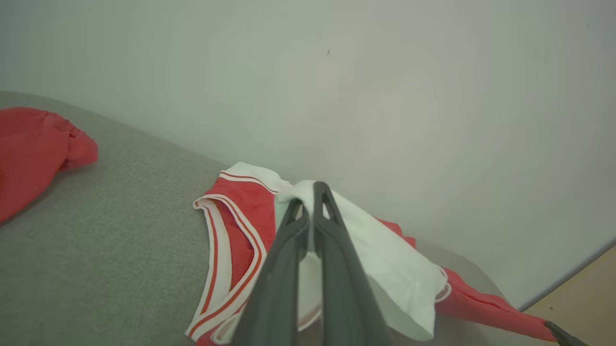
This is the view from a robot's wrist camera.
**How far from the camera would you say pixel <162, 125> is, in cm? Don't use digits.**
Forty-nine centimetres

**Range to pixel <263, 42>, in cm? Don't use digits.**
Forty-four centimetres

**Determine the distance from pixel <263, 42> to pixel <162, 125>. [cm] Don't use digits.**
Twenty-eight centimetres

